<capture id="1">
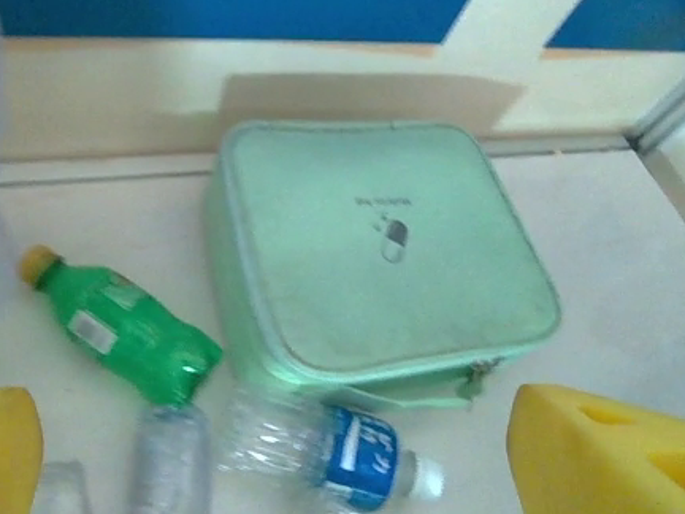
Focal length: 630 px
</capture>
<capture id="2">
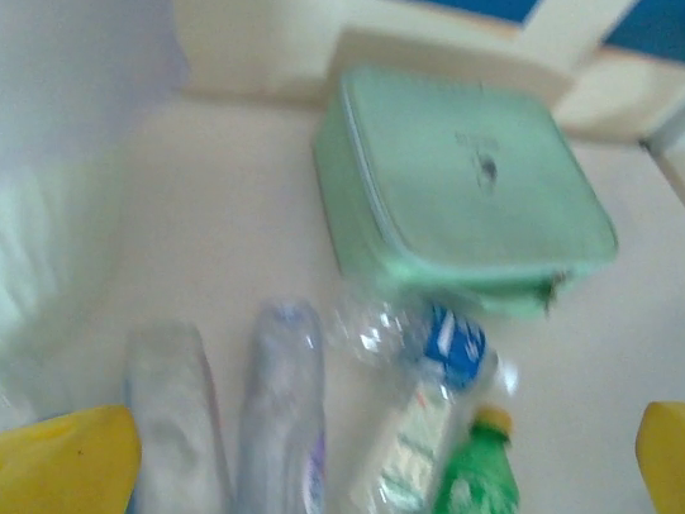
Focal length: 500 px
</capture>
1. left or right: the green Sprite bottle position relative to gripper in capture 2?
Right.
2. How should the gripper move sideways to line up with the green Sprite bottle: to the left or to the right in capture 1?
Left.
